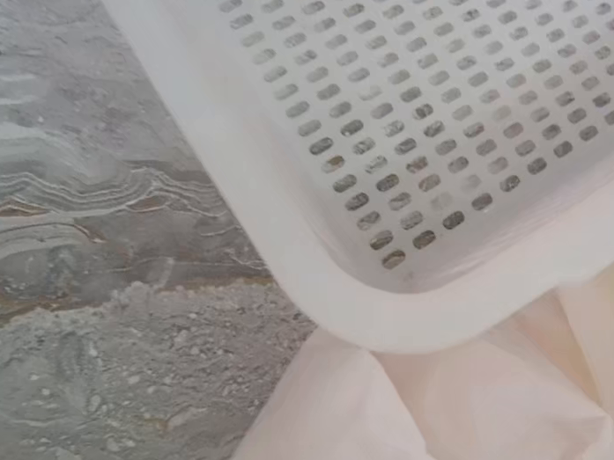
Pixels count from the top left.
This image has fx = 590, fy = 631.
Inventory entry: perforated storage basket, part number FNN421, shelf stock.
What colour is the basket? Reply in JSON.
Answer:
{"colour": "white"}
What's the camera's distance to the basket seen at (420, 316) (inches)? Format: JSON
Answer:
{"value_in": 5.6}
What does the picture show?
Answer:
A white plastic basket with rows of holes sits on a grey, stone-patterned surface, next to some pale, crumpled material.
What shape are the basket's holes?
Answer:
The holes are small rounded oblongs.
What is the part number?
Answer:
The part number is FNN421.
